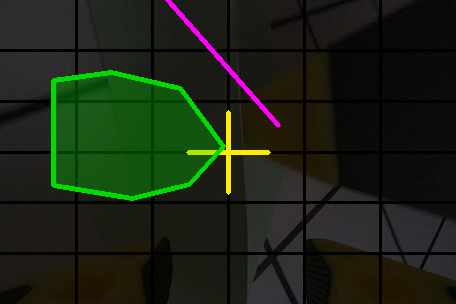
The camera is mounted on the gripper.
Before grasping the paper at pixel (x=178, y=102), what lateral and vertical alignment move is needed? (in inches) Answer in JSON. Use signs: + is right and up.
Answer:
{"right_in": -1.0, "up_in": 1.0}
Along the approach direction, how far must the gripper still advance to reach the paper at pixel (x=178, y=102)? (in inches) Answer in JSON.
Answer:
{"answer_in": 2.2}
